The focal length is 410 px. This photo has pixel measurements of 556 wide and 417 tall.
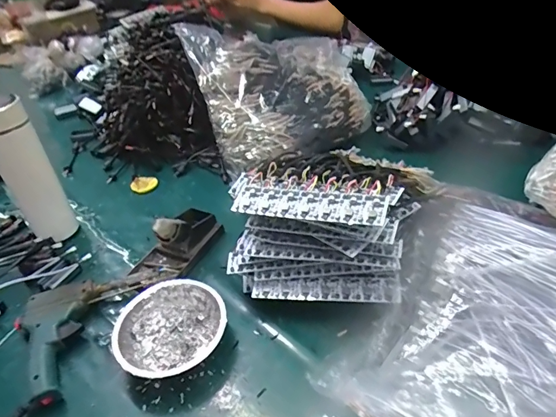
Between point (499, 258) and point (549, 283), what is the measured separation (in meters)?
0.051

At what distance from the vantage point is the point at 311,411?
0.426 meters

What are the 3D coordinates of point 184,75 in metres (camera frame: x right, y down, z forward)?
(-0.173, -0.247, 0.767)

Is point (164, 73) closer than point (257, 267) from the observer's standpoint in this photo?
No

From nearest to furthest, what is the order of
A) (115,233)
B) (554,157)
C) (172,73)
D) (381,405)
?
(381,405) < (554,157) < (115,233) < (172,73)

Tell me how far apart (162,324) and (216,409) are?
12.9 cm

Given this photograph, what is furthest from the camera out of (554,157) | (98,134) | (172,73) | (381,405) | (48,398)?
(98,134)

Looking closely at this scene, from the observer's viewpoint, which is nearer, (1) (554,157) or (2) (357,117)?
(1) (554,157)

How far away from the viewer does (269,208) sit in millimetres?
469

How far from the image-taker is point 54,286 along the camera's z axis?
0.567 meters

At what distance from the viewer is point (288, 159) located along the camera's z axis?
20.53 inches

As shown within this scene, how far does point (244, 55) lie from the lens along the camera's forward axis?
0.747m

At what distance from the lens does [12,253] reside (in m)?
0.621

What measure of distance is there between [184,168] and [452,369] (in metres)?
0.585

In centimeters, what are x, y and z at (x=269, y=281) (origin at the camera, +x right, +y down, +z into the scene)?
(-1.1, 9.0, 51.1)

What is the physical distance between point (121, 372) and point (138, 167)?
1.422ft

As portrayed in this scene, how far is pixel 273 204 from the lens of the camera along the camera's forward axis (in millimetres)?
472

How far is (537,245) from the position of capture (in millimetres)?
446

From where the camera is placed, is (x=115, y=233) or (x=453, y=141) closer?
(x=115, y=233)

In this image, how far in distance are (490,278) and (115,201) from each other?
59.3cm

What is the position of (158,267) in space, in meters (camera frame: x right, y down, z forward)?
(-0.166, 0.082, 0.571)

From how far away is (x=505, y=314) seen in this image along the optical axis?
43.2cm

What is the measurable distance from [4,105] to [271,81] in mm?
405
